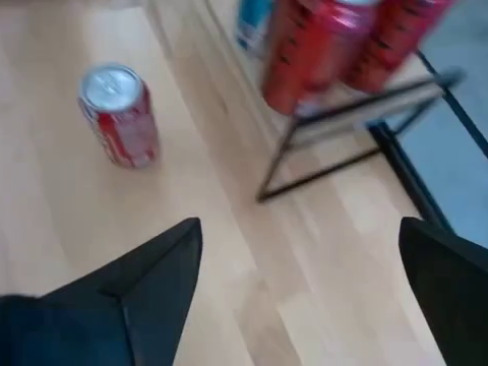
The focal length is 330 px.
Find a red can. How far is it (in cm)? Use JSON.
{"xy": [322, 28], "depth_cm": 20.8}
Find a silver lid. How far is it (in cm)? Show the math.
Location: (112, 84)
Edges: (80, 87), (141, 87)
Size in the image = 141 − 80 = 61 px
Physical size ≈ 5.2 cm
Depth = focal length × physical size / size in the image = 330 × 5.2 / 61 = 28.1 cm
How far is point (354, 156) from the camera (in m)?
0.476
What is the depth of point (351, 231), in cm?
43.2
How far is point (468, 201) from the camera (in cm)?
150.1
